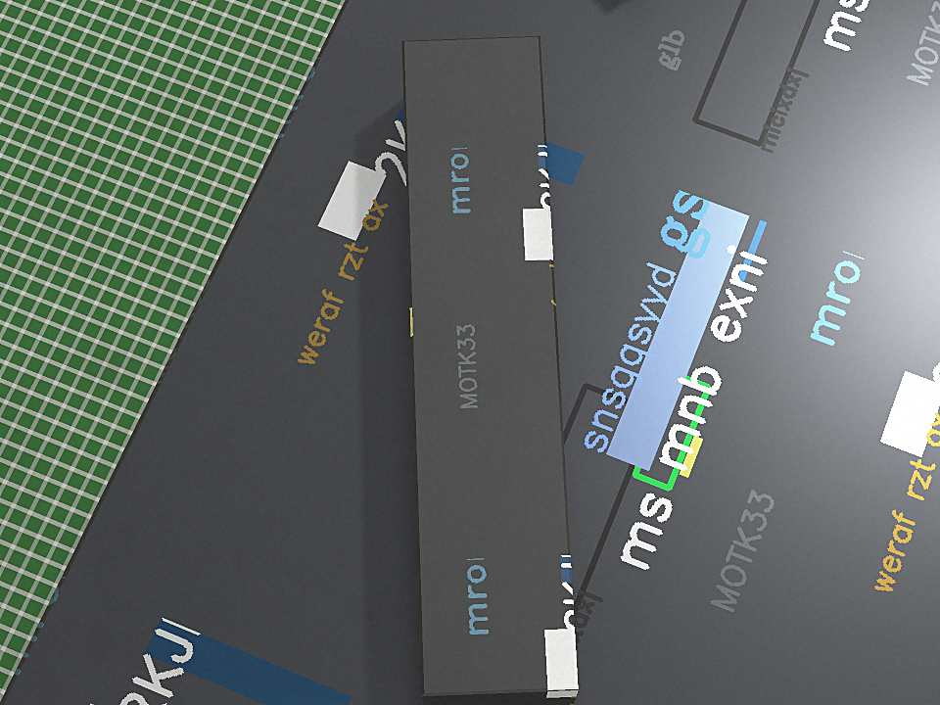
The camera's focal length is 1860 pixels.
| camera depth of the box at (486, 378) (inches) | 23 |
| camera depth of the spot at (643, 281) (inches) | 25 |
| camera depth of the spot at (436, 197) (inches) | 24 |
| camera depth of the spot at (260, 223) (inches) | 25 |
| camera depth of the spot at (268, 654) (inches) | 23 |
